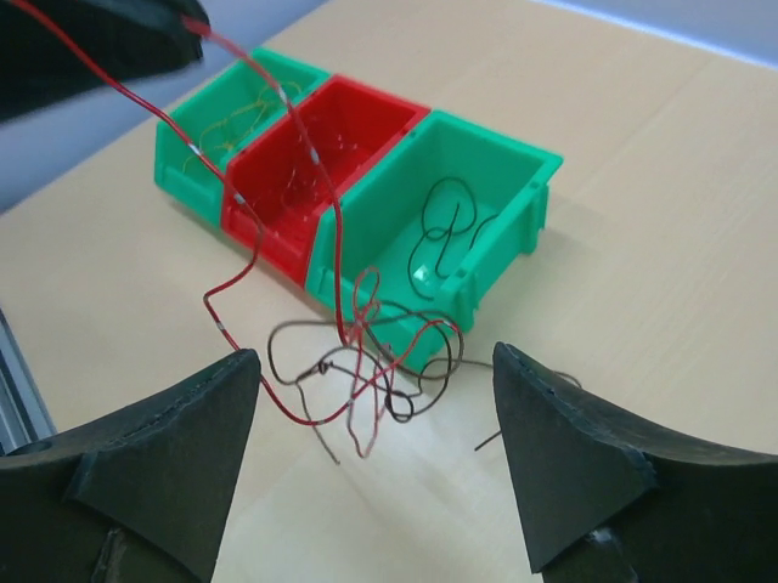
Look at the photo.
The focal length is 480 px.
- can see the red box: 1
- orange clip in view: 0
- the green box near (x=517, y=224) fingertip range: 23.0 cm
